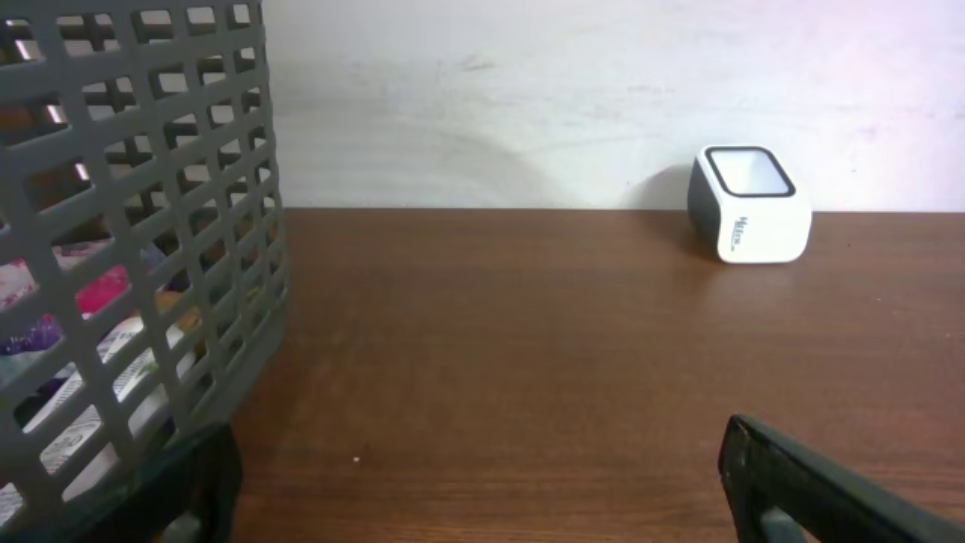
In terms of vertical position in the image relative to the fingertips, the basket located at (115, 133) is further up.
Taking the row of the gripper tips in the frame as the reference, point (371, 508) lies below it.
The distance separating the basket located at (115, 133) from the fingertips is 17.7 cm.
